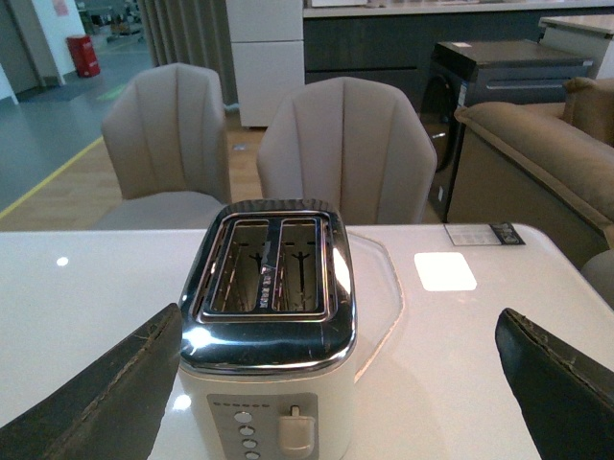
Distance of the surface at (521, 247) from the lens?
70.8 cm
Tell me how far into the scene the surface at (415, 407) sits, measured from the camera.
44.8 cm
In the actual world, the surface at (538, 432) is how far from the surface at (380, 348)?
45.1 cm
